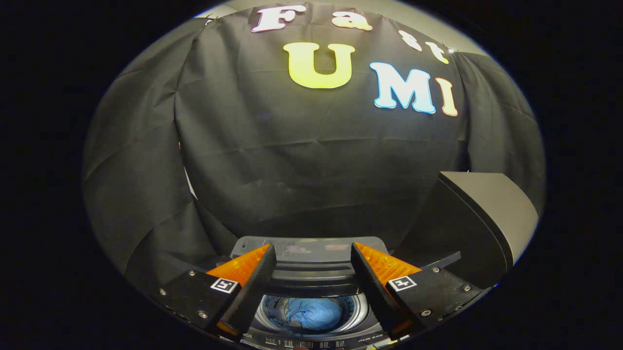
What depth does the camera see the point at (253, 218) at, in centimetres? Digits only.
72.2
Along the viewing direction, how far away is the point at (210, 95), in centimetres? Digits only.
42.1
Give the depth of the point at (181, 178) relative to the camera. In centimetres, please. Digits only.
49.4
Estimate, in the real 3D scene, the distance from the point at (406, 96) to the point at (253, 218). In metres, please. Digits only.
1.040
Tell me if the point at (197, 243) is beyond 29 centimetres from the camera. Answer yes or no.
Yes.
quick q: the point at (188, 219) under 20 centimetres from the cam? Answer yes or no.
No.
